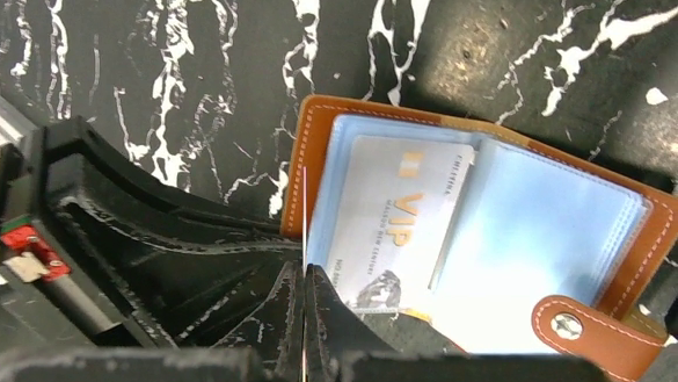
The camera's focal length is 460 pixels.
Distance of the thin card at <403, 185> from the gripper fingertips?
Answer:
6.5 cm
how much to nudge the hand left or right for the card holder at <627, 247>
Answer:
right 10.7 cm
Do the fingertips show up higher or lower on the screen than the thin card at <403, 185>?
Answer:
lower
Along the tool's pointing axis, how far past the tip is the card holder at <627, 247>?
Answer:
0.7 cm
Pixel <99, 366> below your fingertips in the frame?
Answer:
yes
